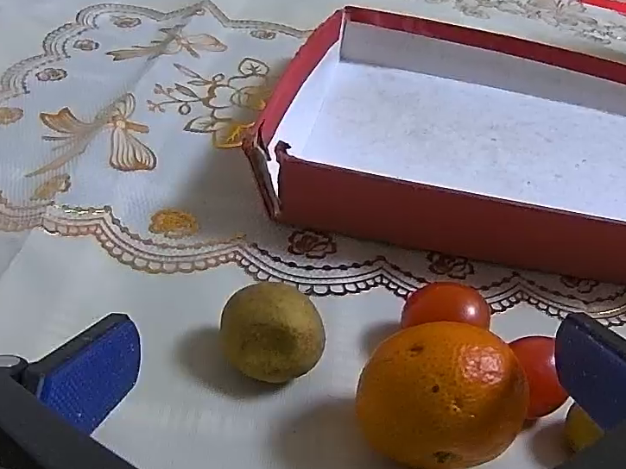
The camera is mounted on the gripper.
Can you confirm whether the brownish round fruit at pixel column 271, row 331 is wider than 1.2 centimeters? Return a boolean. true
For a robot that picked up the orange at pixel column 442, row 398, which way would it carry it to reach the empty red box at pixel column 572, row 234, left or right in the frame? right
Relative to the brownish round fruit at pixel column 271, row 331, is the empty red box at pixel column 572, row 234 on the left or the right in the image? right
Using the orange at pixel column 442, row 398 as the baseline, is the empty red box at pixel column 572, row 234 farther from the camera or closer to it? farther
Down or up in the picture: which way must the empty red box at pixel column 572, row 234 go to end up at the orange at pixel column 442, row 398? down
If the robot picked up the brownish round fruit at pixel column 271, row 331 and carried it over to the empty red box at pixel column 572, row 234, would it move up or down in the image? up
